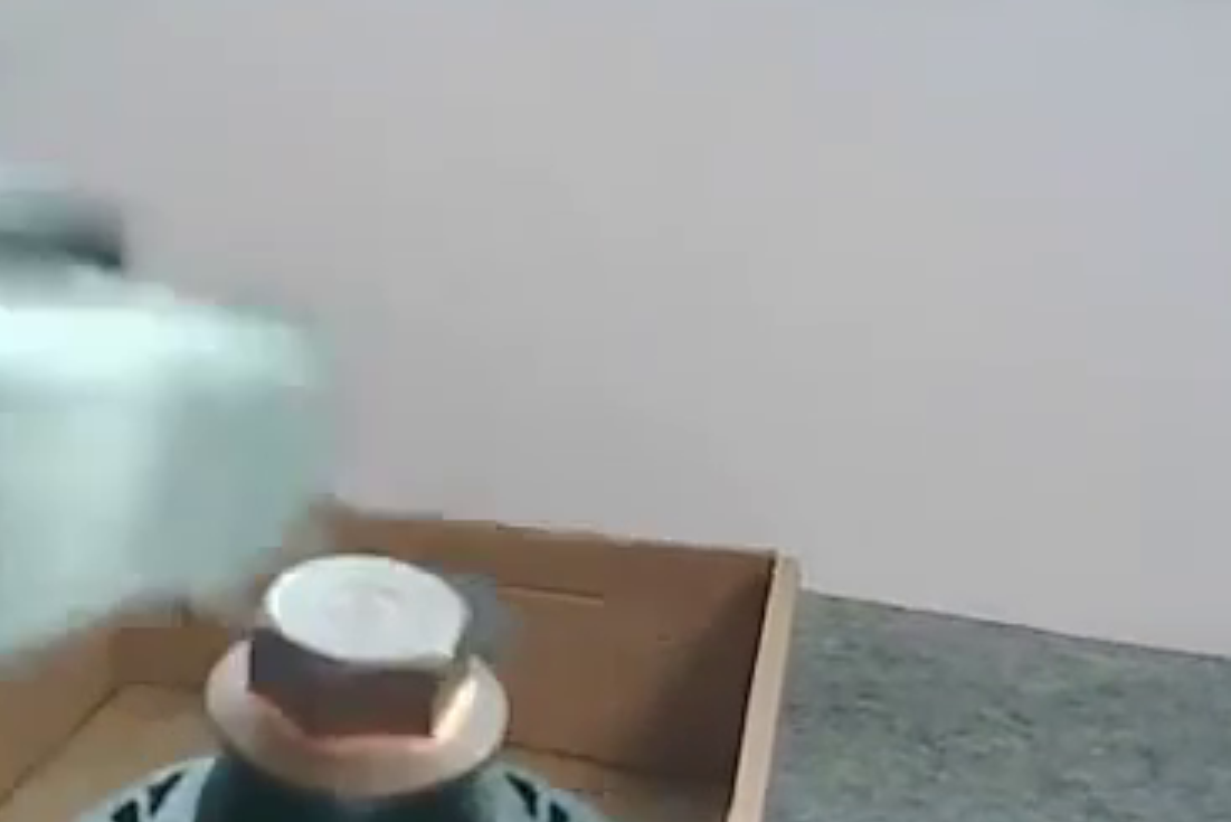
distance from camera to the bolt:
10.8 centimetres.
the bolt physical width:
1.6 centimetres.
